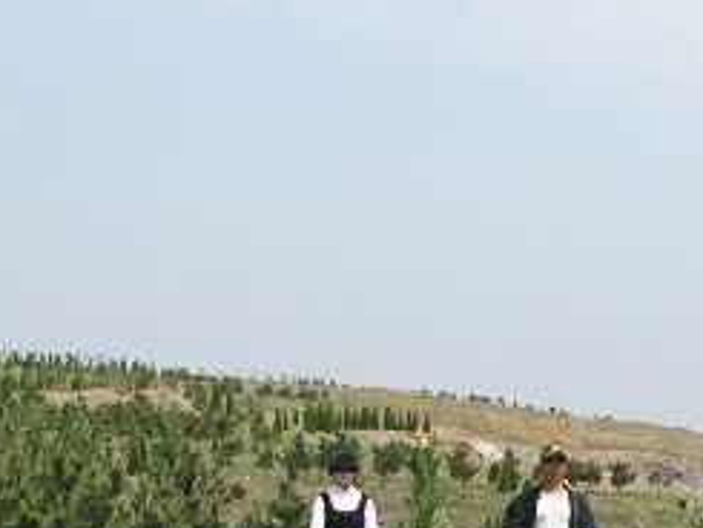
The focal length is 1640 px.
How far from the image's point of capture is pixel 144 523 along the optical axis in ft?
134

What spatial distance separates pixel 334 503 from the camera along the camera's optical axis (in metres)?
17.1

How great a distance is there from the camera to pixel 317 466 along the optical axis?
227ft

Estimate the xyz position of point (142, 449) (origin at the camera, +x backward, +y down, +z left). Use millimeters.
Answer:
(-60240, 6703, 7465)

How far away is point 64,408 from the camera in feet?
234

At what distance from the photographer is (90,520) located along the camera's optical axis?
4114cm

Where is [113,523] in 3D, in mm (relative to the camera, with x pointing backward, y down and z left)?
(-41067, 6404, 5796)

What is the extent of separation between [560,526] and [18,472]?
3077cm

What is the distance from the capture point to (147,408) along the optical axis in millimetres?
77047

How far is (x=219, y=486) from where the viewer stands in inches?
2060

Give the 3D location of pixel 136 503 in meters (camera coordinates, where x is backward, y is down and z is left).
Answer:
(-42.58, 6.13, 5.43)

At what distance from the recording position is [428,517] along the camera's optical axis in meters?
45.4

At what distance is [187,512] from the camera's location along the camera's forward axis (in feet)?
134
